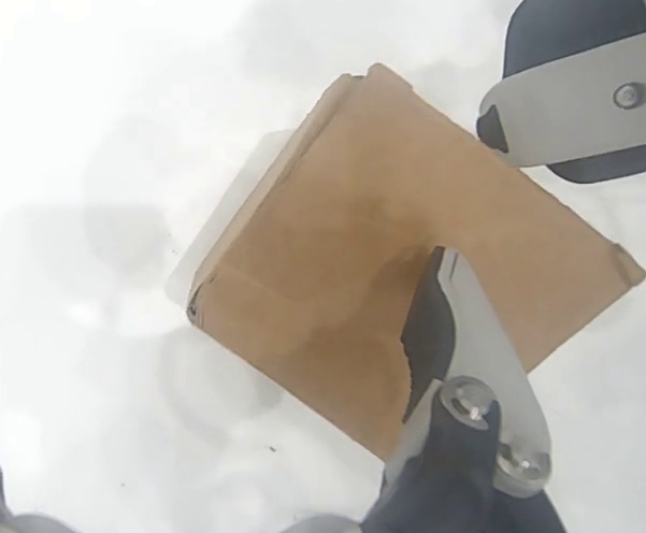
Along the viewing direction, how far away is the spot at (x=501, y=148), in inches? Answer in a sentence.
Seen from the camera, the spot at (x=501, y=148) lies at a depth of 5.4 in.
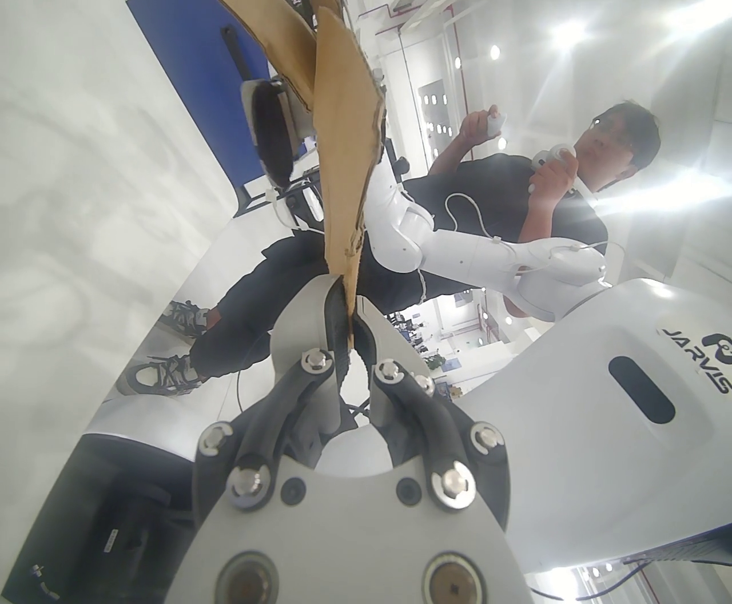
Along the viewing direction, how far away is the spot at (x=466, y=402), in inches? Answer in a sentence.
Seen from the camera, the spot at (x=466, y=402) lies at a depth of 14.9 in.
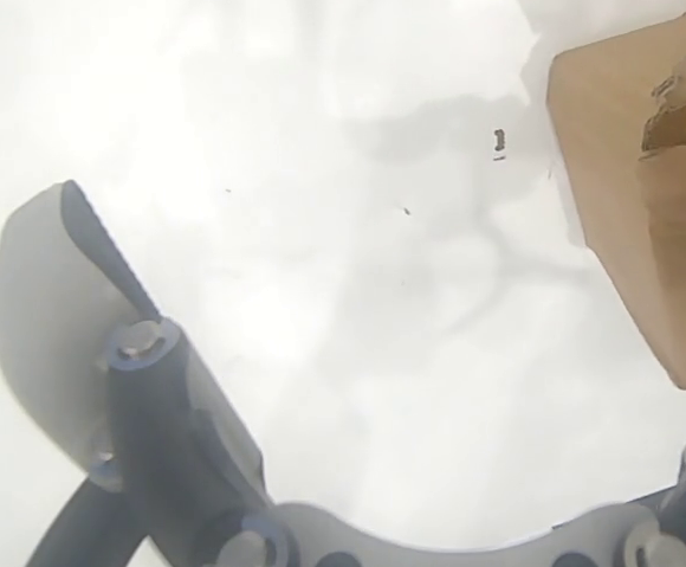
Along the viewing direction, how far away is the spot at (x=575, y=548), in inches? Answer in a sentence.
Seen from the camera, the spot at (x=575, y=548) lies at a depth of 2.5 in.
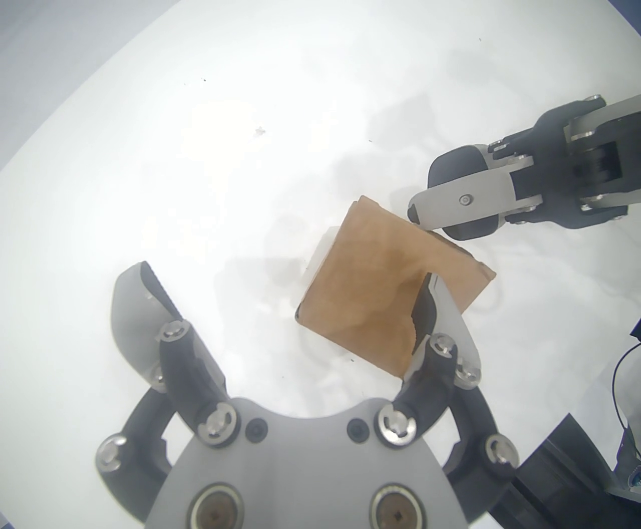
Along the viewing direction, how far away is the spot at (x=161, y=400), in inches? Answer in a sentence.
Seen from the camera, the spot at (x=161, y=400) lies at a depth of 2.9 in.
